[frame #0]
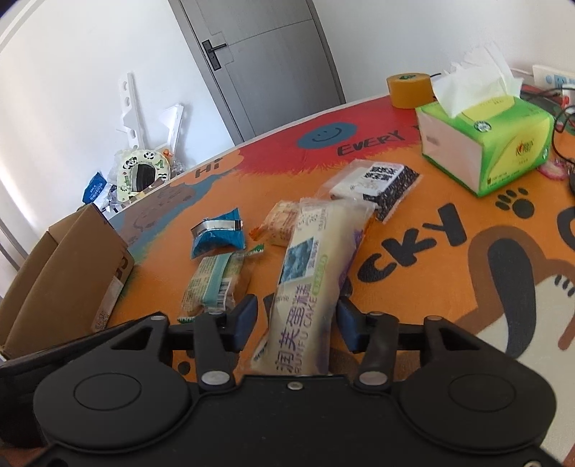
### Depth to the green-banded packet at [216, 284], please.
about 0.197 metres

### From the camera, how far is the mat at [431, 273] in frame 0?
about 0.166 metres

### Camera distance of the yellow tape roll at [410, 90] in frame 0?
about 0.365 metres

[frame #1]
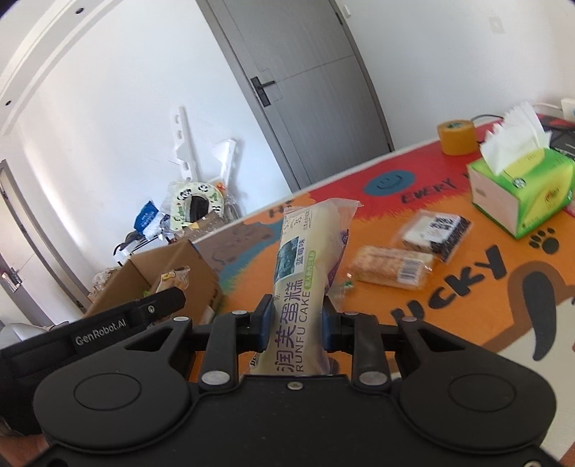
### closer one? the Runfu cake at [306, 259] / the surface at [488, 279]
the Runfu cake at [306, 259]

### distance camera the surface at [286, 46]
about 1.506 metres

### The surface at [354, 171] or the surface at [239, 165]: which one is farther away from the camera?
the surface at [239, 165]

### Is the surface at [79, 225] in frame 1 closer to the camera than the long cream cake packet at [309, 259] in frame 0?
no

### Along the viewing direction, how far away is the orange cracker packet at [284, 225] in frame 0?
about 0.221 metres

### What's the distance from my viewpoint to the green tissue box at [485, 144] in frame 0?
about 0.159 metres

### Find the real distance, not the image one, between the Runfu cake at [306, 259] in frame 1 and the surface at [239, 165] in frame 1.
about 1.892 metres

